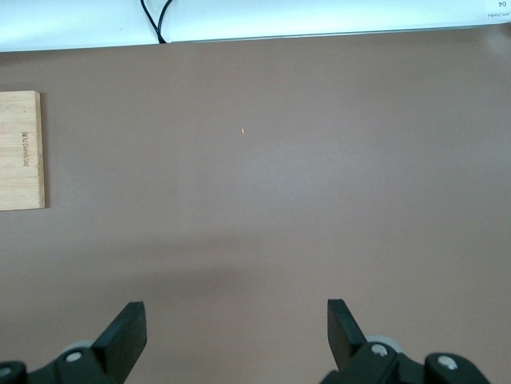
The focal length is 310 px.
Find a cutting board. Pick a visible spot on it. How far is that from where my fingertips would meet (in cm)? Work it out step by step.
Where the fingertips would meet: pixel (237, 306), depth ≈ 16.4 cm
Cutting board: pixel (20, 151), depth ≈ 61.3 cm
Forward = object depth - fingertip depth = 61.3 - 16.4 = 44.9 cm
Right of the fingertips ≈ -46.4 cm
Down from the fingertips ≈ -14.3 cm
Total distance = √(forward² + right² + down²) = √(44.9² + (-46.4)² + (-14.3)²) = 66.1 cm
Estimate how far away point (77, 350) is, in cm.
10.7
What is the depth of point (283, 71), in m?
0.65
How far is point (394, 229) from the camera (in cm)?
64.6
